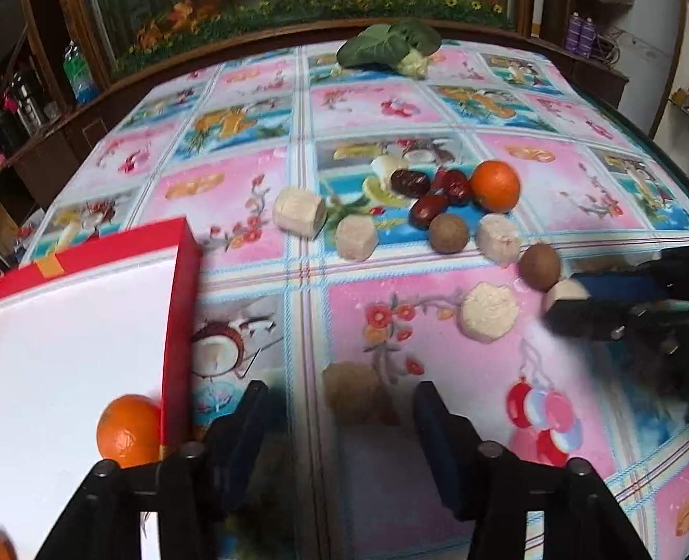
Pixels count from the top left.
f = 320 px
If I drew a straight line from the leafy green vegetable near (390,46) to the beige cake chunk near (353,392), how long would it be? Approx. 41.4 centimetres
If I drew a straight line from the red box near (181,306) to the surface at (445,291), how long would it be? Approx. 12.8 centimetres
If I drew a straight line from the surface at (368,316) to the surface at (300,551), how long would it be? Approx. 10.7 centimetres
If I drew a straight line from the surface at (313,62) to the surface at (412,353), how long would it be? Approx. 46.4 centimetres
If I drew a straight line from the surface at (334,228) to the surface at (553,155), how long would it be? Approx. 22.3 centimetres
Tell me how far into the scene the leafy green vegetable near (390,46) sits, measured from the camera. Approx. 33.3 centimetres
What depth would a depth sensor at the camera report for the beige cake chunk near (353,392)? Approx. 11.5 centimetres
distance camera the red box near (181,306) Approx. 13.7 centimetres
